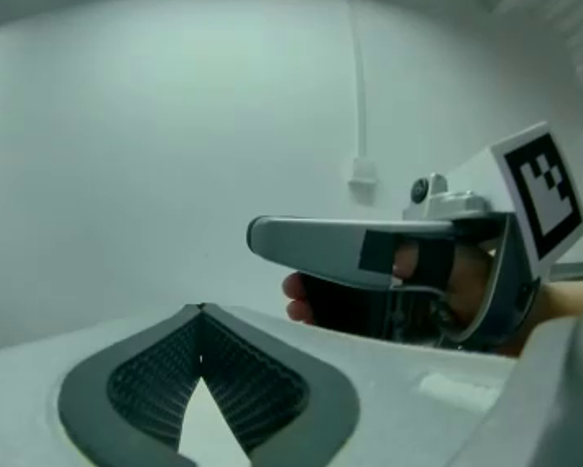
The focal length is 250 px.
Question: How far is the spot at pixel x=55, y=226 from where the picture was taken? Give it in millimetres.
Answer: Roughly 754 mm

Question: How far away from the viewer does the spot at pixel x=15, y=76 sit? Give it in millimetres.
Answer: Roughly 600 mm

Question: What is the Euclidean distance between the spot at pixel x=324, y=107 and the spot at pixel x=55, y=226? Give it in millimetres.
Answer: Roughly 1306 mm

Question: So which is further, the spot at pixel x=94, y=198 or the spot at pixel x=324, y=107?
Answer: The spot at pixel x=324, y=107

Question: How far back from the lens is the spot at pixel x=299, y=119? Give it in millimetres.
Answer: Roughly 987 mm

